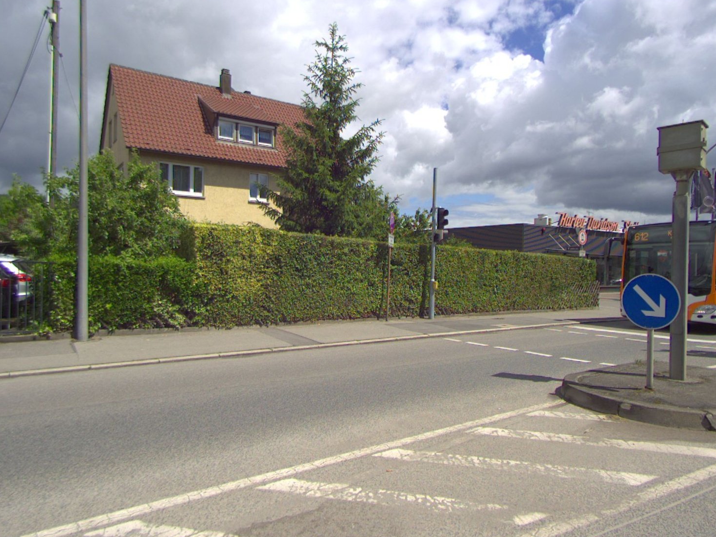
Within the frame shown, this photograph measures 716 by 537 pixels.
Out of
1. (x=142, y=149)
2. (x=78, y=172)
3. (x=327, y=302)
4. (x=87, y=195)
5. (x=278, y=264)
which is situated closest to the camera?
(x=78, y=172)

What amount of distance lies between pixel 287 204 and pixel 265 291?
625 centimetres

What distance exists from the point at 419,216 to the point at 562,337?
54.7 ft

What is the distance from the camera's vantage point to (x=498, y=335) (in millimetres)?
11027

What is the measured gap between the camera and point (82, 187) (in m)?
9.96

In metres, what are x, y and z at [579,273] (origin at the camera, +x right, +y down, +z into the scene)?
(8.71, 0.19, 19.56)

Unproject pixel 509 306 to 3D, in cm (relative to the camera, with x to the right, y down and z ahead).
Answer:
(522, 128, 1701)

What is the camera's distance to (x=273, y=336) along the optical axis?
9.63 meters

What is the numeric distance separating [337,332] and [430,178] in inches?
233

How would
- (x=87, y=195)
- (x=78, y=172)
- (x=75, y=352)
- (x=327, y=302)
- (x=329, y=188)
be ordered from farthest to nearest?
(x=329, y=188) > (x=327, y=302) > (x=87, y=195) > (x=78, y=172) > (x=75, y=352)

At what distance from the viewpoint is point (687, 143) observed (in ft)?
19.3

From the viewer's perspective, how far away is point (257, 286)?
1094 cm

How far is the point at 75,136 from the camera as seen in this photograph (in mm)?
8388

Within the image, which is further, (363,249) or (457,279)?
(457,279)

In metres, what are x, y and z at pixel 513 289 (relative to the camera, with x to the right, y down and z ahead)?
(5.38, 0.70, 17.08)

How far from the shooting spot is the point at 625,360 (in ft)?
24.0

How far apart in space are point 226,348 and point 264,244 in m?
3.11

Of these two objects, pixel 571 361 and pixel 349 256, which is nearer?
pixel 571 361

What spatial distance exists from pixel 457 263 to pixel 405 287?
223cm

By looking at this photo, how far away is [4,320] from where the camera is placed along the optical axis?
954cm

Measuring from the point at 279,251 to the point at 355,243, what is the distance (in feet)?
7.69

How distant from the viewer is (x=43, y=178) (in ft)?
29.8
